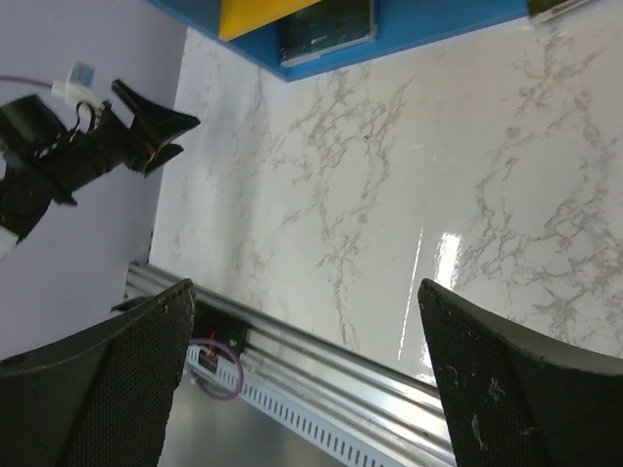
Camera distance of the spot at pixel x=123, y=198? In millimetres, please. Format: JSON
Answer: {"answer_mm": 831}
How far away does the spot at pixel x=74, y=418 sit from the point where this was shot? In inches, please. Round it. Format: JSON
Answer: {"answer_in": 3}
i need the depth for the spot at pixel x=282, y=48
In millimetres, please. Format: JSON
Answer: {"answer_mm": 552}
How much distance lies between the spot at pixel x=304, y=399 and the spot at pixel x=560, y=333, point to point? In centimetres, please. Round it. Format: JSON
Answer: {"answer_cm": 33}
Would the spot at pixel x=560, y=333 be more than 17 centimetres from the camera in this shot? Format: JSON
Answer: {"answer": true}
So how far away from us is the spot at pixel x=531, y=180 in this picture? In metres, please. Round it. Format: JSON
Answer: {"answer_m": 0.37}
